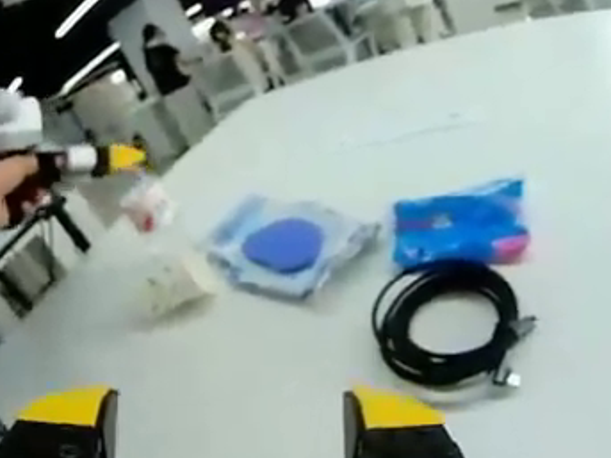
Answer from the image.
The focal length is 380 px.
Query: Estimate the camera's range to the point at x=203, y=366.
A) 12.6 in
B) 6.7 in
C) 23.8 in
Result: A)
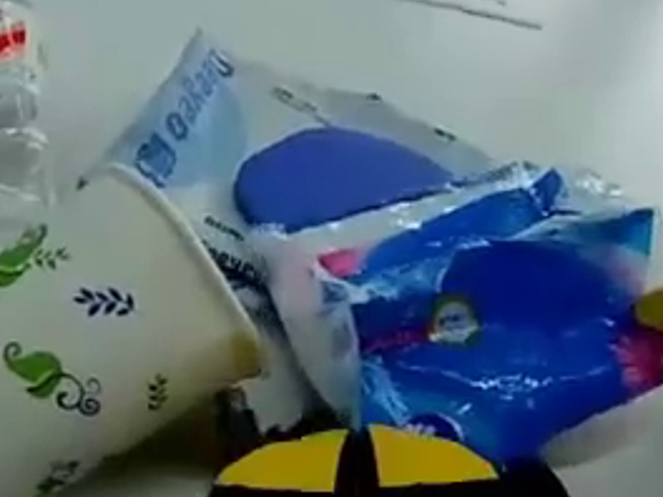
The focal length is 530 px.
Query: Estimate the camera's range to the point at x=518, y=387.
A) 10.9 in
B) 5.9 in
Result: B)
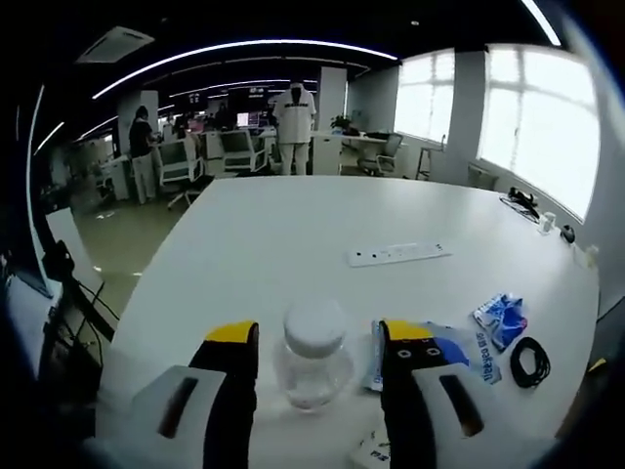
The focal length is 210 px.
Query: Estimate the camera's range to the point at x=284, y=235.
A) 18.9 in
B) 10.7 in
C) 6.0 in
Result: A)
